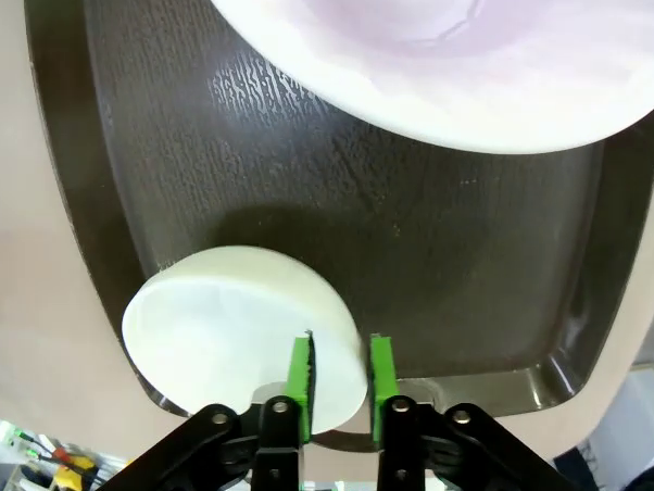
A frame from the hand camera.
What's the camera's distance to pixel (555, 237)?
18.2 centimeters

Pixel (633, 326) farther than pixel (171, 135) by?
4.5 centimeters

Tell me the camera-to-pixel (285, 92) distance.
15.8 centimeters

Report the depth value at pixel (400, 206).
18.0 centimeters

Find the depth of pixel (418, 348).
22.3 centimeters

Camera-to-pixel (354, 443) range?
22.7 centimeters

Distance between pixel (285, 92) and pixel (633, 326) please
27.0 centimeters

